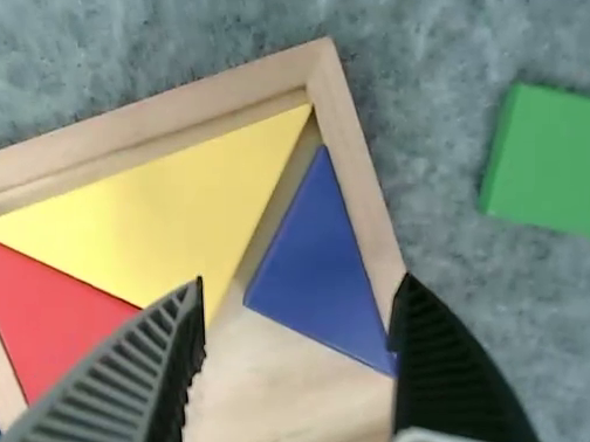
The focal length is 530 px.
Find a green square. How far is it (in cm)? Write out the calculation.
Pixel: (561, 170)
Edge pixels: (548, 226), (576, 95)
Size in pixels = √((576 − 548)² + (226 − 95)²) = 134 px
Actual size ≈ 3.5 cm
Depth = focal length × actual size / size in pixels = 530 × 3.5 / 134 = 13.8 cm
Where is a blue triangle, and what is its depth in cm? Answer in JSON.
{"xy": [309, 284], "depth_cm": 15.3}
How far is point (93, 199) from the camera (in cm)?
14.9
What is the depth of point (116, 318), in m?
0.153
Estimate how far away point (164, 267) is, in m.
0.151
